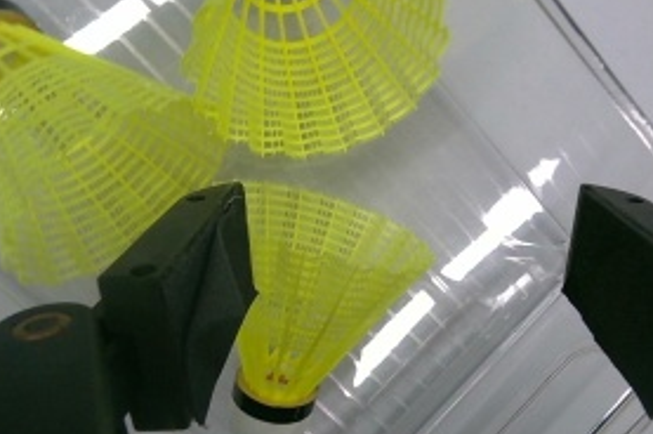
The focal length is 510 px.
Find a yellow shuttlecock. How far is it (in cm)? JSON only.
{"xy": [319, 45], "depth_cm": 15.4}
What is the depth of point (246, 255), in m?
0.109
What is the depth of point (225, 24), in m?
0.150
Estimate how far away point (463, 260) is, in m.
0.192
